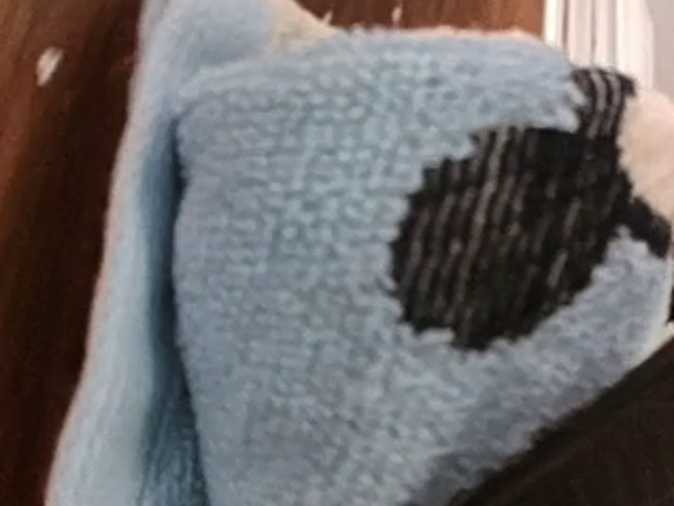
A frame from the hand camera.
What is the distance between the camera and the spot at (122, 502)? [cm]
Roughly 6.7 cm
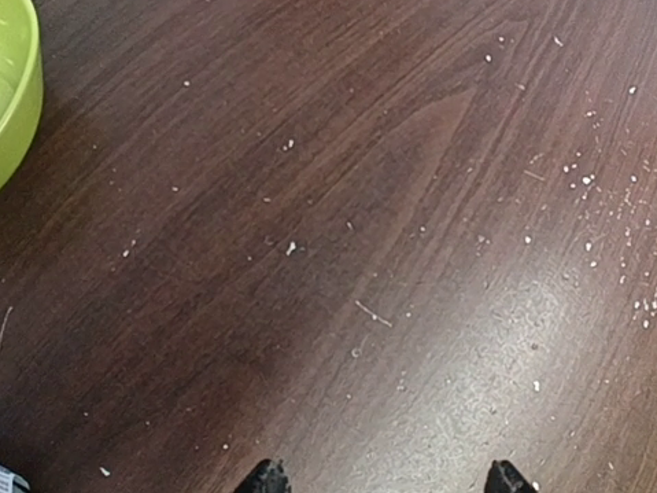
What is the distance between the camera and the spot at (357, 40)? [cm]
Roughly 22.5 cm
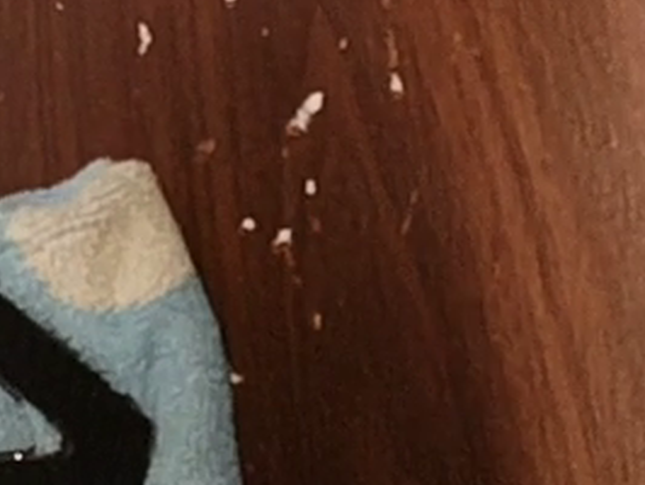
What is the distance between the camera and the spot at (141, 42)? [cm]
Roughly 15.8 cm
